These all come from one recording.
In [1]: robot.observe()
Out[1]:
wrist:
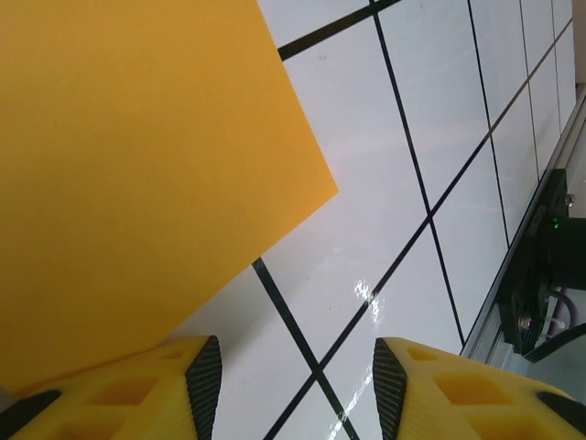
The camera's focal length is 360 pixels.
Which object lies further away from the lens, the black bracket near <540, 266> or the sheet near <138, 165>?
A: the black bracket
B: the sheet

A

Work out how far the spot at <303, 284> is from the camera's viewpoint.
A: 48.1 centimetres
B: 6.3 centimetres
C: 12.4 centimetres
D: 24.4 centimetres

C

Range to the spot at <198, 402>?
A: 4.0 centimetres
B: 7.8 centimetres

B

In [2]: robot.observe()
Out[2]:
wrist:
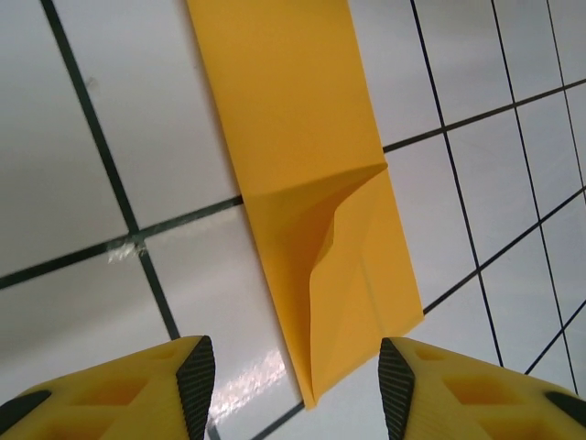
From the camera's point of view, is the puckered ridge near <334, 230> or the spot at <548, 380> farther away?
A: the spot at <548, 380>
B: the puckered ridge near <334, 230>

A

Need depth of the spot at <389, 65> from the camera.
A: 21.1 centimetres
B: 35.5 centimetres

A

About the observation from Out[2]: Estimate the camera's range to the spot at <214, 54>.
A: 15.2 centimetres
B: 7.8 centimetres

A

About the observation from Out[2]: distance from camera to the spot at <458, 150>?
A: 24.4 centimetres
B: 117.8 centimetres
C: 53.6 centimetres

A

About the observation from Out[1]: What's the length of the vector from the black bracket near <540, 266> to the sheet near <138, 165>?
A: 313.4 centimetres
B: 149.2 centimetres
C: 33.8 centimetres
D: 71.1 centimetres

C

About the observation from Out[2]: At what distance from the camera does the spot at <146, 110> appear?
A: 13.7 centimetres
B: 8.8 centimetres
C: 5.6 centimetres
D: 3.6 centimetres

A

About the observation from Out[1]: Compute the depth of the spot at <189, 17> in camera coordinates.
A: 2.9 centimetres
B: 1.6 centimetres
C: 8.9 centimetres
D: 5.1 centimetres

C

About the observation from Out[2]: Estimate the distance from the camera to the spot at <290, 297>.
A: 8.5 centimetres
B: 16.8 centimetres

B

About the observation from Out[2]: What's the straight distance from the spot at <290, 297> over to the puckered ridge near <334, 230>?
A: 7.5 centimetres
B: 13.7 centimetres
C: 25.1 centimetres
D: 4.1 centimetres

D

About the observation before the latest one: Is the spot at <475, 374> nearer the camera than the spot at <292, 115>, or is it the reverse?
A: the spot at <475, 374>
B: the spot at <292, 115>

A

